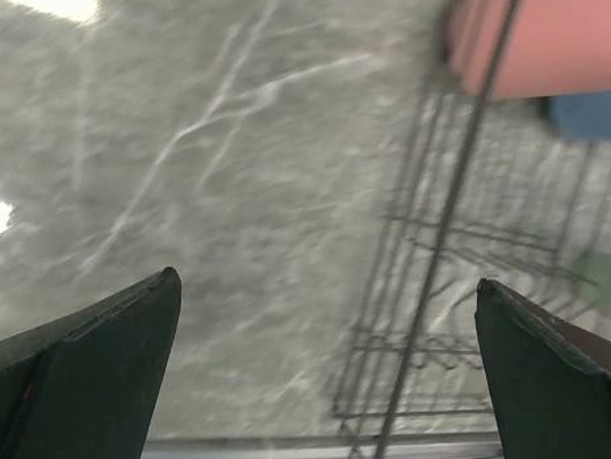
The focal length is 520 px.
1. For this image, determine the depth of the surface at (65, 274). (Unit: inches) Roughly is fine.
13
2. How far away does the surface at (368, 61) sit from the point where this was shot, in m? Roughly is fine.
0.37
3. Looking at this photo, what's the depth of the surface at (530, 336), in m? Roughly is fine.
0.10
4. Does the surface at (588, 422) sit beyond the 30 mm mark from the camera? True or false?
true
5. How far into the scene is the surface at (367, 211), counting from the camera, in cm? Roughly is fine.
41
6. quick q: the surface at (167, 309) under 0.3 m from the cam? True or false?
true
